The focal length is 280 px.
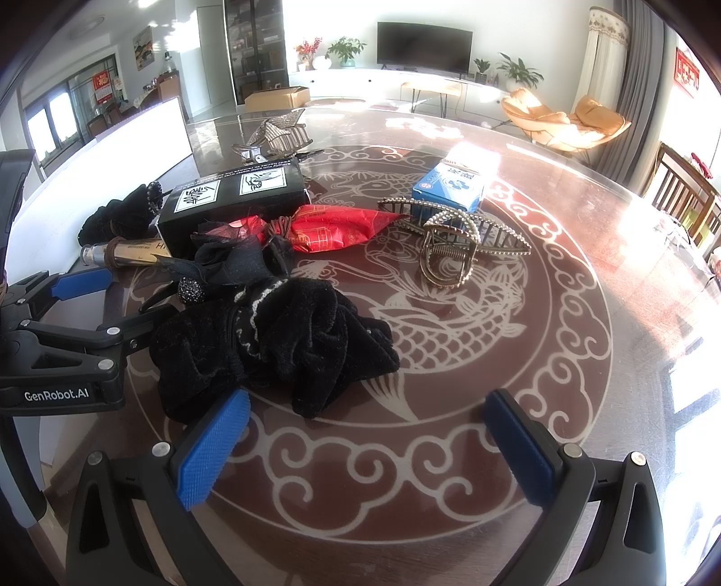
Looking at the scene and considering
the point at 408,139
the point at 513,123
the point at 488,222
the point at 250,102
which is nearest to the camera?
the point at 488,222

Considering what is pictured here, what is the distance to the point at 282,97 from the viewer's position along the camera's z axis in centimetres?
194.3

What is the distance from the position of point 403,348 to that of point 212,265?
98 mm

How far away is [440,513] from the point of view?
0.270ft

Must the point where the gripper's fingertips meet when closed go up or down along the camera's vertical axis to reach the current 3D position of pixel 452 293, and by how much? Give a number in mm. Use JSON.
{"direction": "up", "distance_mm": 45}

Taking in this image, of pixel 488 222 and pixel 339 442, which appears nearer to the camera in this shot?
pixel 339 442

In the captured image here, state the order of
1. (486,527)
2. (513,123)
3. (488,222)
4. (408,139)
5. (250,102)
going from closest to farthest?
(486,527)
(488,222)
(408,139)
(513,123)
(250,102)

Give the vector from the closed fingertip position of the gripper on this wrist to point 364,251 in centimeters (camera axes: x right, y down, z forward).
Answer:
(-0.2, -7.1, 3.6)

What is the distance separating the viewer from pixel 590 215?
0.217 meters

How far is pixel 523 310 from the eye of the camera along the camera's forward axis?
139 mm

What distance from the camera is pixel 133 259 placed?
15.5 centimetres

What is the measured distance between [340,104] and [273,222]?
2.626m

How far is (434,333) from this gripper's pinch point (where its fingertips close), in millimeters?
40

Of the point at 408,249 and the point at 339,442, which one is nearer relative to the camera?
the point at 339,442

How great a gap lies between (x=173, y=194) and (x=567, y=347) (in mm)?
257

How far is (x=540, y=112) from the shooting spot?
1202 mm

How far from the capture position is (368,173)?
24.4cm

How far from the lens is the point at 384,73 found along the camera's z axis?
5.944 feet

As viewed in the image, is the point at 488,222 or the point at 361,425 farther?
the point at 488,222

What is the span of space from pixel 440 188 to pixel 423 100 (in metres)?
2.489

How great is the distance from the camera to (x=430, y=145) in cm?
29.9

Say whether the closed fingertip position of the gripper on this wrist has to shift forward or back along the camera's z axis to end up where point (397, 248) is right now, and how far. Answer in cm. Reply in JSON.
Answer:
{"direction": "forward", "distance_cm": 3.8}

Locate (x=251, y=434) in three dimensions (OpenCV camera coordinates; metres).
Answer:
(-0.048, 0.052, 0.101)

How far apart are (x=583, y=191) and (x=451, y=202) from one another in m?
0.263

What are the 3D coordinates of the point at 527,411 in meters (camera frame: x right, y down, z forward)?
(0.074, 0.047, 0.106)

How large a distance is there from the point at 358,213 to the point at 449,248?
0.056 metres

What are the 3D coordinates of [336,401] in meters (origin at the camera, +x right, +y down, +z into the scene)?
(-0.012, 0.039, 0.111)
